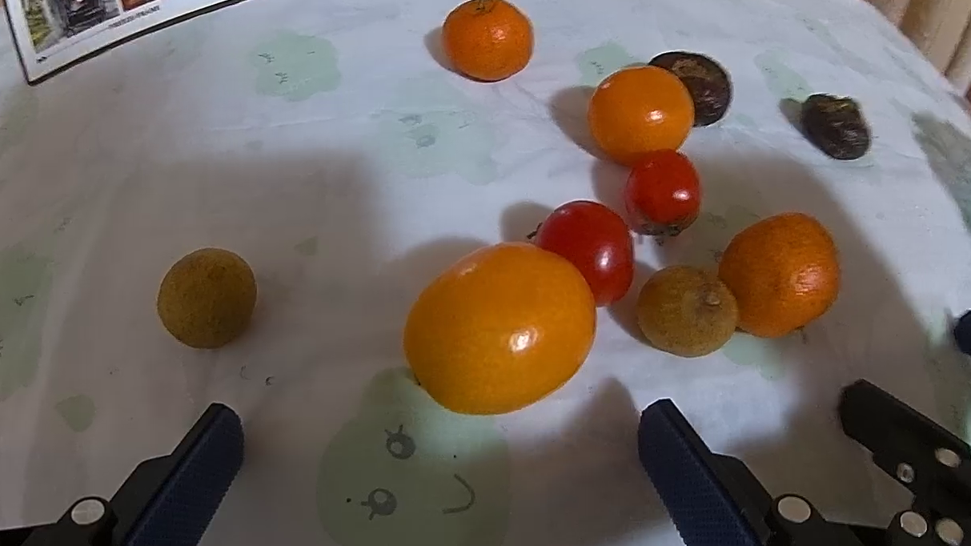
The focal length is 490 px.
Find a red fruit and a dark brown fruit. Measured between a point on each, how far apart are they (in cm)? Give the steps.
Red fruit: pixel (593, 238), depth: about 12.2 cm
Dark brown fruit: pixel (700, 75), depth: about 17.9 cm
Offset in the image plane: about 10.4 cm
Depth offset = 17.9 - 12.2 = 5.7 cm
Distance = sqrt(offset in the image plane^2 + depth offset^2) = sqrt(10.4^2 + 5.7^2) = 11.9 cm
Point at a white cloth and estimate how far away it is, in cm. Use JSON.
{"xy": [299, 129], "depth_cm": 18.4}
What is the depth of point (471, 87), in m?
0.201
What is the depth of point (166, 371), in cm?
12.3
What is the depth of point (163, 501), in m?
0.069
